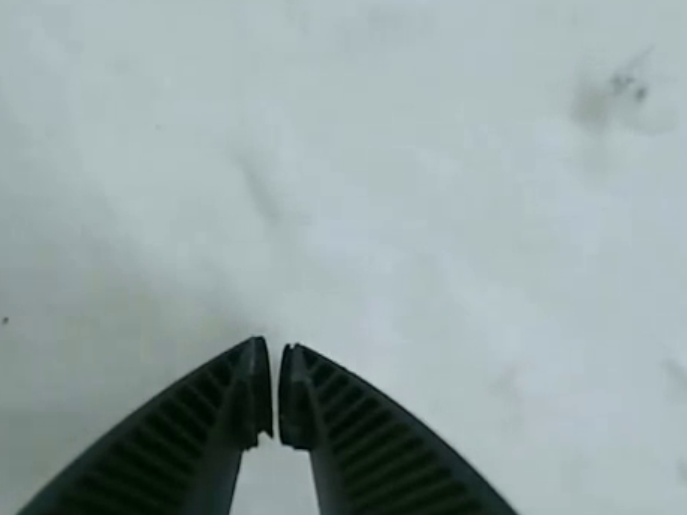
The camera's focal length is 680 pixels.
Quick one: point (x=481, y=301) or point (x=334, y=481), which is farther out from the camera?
My answer is point (x=481, y=301).

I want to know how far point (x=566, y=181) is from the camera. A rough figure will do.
Looks like 14 centimetres.

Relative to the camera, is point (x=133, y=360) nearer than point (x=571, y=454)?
yes

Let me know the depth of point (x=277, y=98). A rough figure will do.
It's roughly 12 centimetres from the lens.

